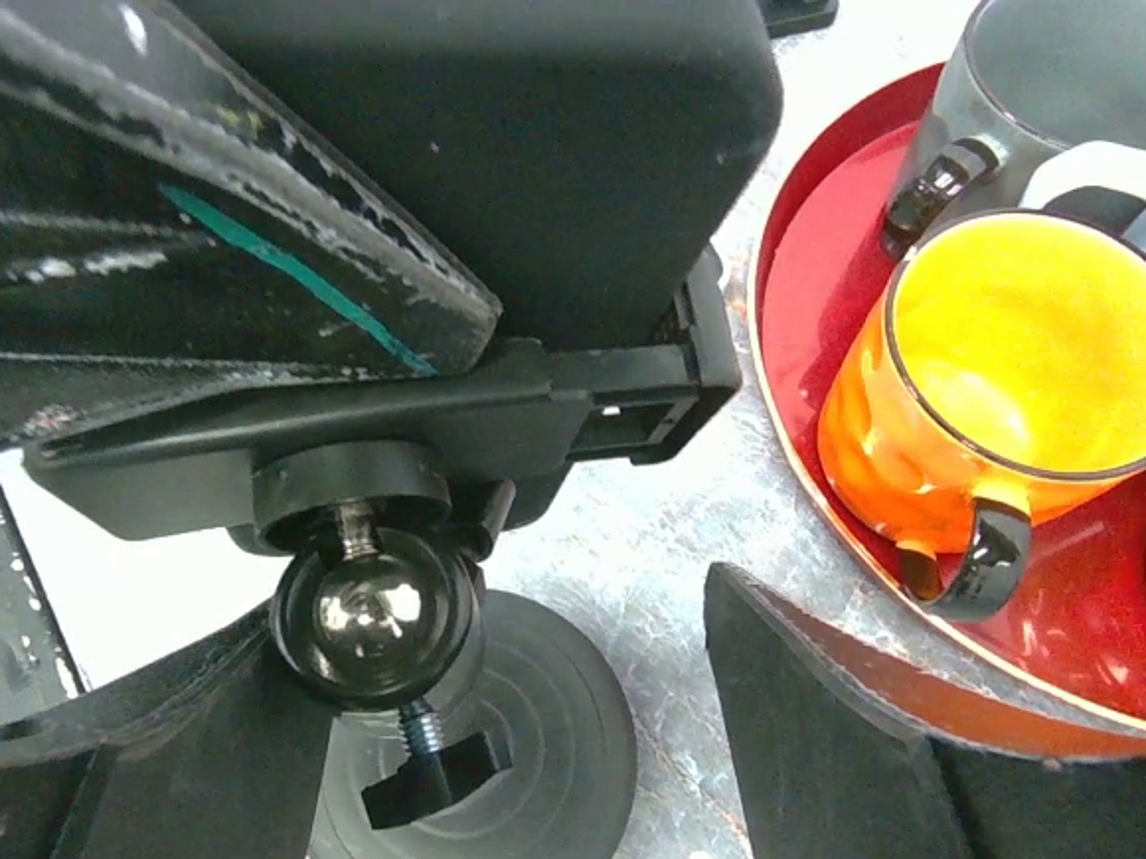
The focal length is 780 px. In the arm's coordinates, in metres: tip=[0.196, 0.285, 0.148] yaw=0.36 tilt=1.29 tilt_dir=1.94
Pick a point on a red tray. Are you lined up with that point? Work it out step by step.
Red tray: at (1079, 632)
Going straight down, the gripper lands at: (545, 688)
Gap right in the image ~ 0.186 m
Gap up in the image ~ 0.017 m
Image right, in the arm's axes = (cos(yaw), sin(yaw)) = (cos(0.36), sin(0.36)) = (0.936, 0.352)
Image up, in the arm's axes = (-sin(yaw), cos(yaw)) = (-0.352, 0.936)
Move = gap right * image right + gap up * image up = 0.186 * (0.936, 0.352) + 0.017 * (-0.352, 0.936) = (0.168, 0.081) m
New position = tip + move = (0.196, 0.285) + (0.168, 0.081) = (0.364, 0.366) m
Length of the move = sqrt(0.168**2 + 0.081**2) = 0.187 m
Lined up (within 0.02 m)? 0.187 >= 0.02, so no
